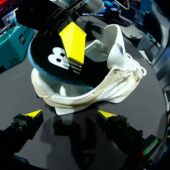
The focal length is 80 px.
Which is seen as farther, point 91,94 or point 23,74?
point 23,74

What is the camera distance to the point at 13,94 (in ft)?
0.56

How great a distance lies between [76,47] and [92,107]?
0.15 m

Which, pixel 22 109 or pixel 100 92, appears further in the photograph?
pixel 22 109

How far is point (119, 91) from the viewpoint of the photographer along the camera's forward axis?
142 millimetres

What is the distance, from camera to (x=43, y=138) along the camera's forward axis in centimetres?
13.2

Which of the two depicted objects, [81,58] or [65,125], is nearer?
[81,58]

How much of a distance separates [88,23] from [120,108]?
0.61 meters

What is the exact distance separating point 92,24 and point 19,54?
519 mm

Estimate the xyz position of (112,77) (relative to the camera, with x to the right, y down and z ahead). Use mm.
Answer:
(38, -10, 98)

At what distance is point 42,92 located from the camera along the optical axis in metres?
0.09

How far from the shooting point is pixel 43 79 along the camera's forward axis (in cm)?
8.8

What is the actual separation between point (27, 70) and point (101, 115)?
11.09 inches

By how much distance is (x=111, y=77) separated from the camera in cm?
9.7

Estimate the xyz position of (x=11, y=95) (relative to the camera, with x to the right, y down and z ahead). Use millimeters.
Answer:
(-255, 40, 168)

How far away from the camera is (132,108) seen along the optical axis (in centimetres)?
18.4

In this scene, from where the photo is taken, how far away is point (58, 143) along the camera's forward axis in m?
0.13
